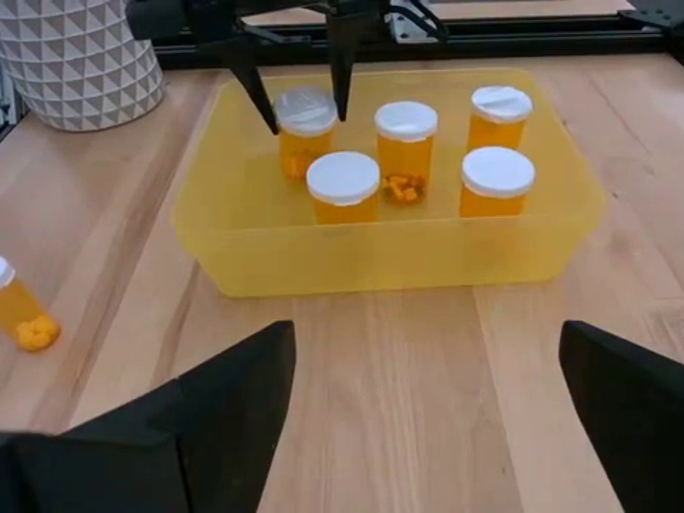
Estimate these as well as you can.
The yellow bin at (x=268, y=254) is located 17.7 cm from the end effector's fingertips.
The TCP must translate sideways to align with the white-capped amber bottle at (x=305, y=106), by 6.8 cm left.
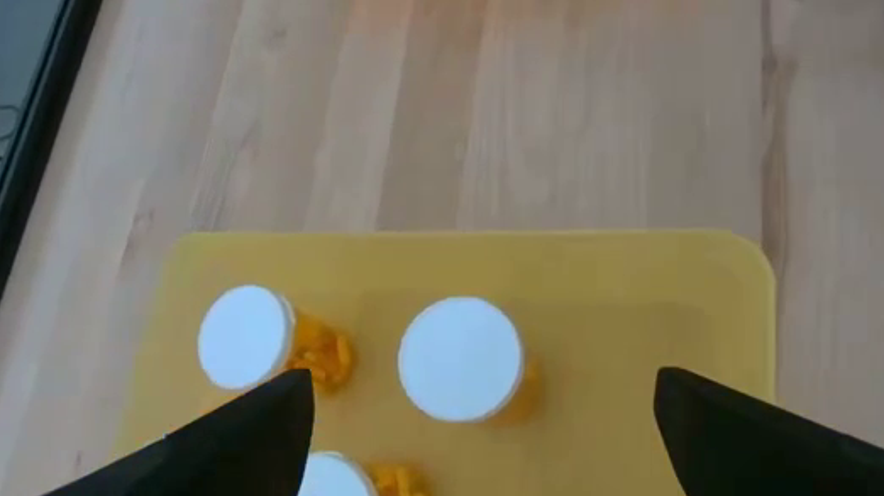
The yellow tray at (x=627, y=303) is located 15.3 cm from the end effector's fingertips.
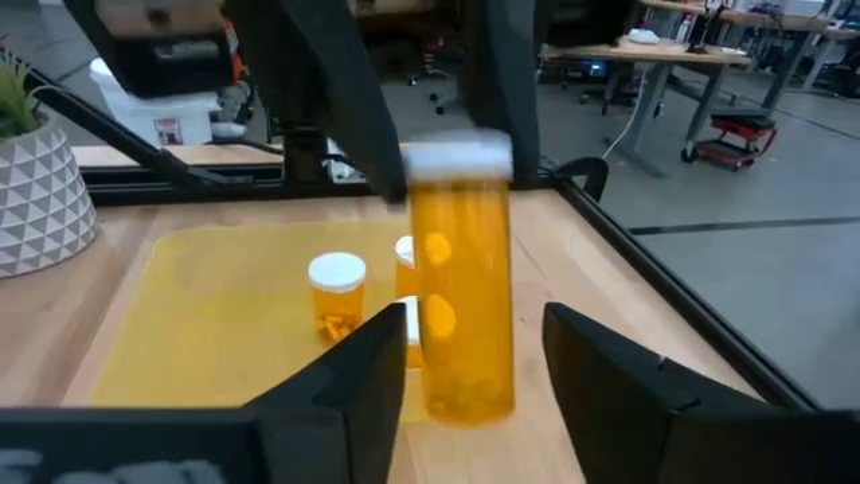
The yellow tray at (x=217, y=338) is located 32.1 cm from the end effector's fingertips.
